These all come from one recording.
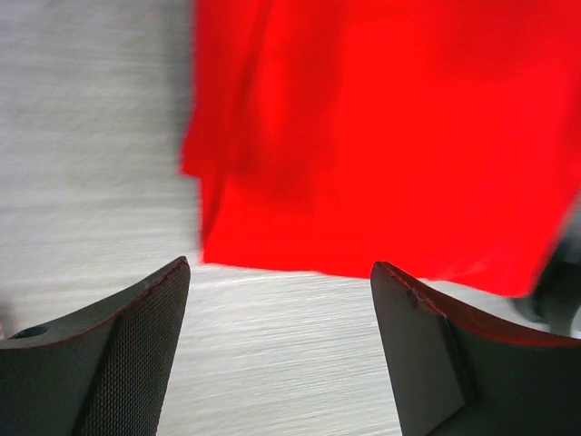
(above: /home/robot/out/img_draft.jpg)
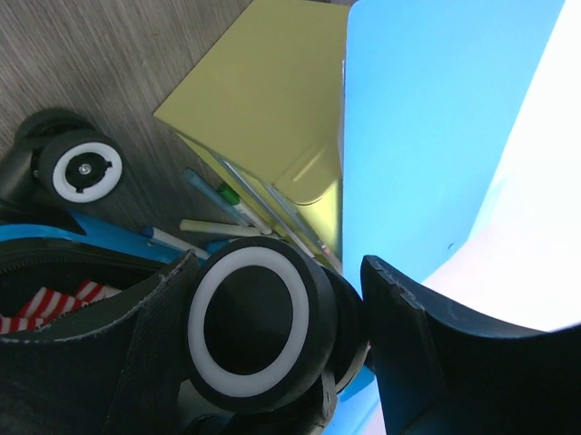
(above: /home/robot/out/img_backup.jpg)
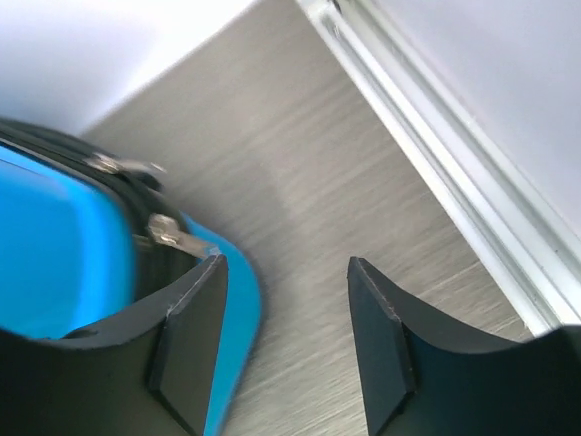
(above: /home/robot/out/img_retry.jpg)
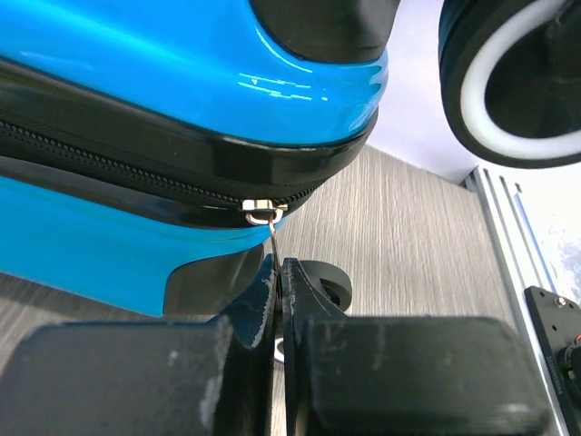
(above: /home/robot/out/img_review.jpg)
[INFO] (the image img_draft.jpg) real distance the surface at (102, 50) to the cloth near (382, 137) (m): 0.128
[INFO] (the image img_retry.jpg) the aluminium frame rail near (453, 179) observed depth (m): 0.269
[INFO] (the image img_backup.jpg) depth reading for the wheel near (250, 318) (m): 0.107
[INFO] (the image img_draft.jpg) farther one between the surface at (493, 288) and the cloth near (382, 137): surface at (493, 288)
